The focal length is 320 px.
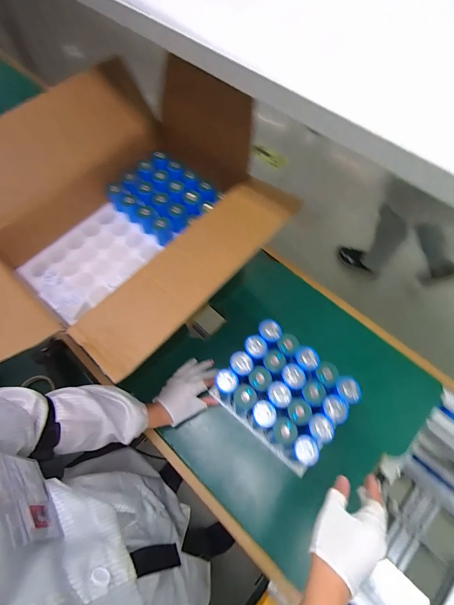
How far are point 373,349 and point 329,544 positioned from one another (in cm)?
46.5

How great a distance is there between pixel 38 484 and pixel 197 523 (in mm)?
1062

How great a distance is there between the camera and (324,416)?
0.538 metres

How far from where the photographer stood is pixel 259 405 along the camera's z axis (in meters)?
0.547

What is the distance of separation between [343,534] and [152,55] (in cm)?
84.8

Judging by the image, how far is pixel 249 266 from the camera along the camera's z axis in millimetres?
861

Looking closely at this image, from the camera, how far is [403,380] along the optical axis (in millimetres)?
717

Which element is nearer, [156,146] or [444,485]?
[156,146]

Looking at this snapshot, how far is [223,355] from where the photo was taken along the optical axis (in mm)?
756

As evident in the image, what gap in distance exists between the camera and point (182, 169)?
77.8 centimetres

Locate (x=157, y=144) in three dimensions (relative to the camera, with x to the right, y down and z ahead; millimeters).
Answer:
(-169, -383, 779)

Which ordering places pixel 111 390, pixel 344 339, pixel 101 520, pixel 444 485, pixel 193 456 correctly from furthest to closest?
pixel 444 485 > pixel 344 339 > pixel 193 456 > pixel 111 390 > pixel 101 520

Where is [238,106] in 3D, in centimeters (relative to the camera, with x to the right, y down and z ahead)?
(2.2, -37.5, 61.7)

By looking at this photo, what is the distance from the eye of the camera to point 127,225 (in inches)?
30.29

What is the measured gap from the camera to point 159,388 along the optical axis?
2.301ft

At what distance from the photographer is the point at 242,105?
1.996 ft

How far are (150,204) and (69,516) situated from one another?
1.979ft

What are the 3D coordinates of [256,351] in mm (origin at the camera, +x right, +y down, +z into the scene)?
(55, 90, 594)

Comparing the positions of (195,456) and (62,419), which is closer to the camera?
(62,419)

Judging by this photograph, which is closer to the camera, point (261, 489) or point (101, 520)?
point (101, 520)

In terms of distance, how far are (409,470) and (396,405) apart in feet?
1.728

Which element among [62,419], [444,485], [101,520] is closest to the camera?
[101,520]

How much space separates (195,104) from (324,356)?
2.060 ft
